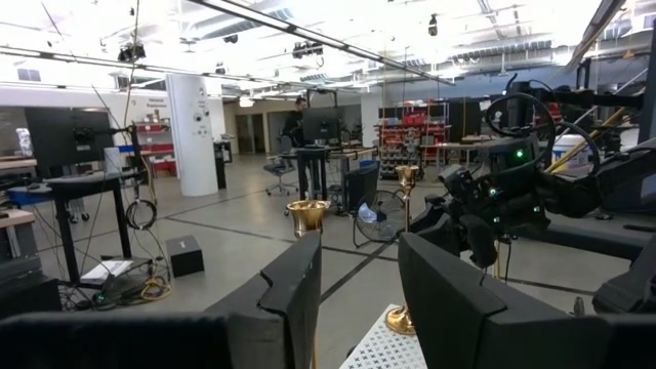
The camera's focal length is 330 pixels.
With respect to the gripper tips, the lateral displacement of the squat amber-gold holder at (397, 319) is eighty-eight millimetres to the right.
The along-axis distance from the fingertips to the squat amber-gold holder at (397, 319) works out to three hundred four millimetres.
Judging by the wrist camera, the tool tip reaches alignment with the squat amber-gold holder at (397, 319) by moving down.
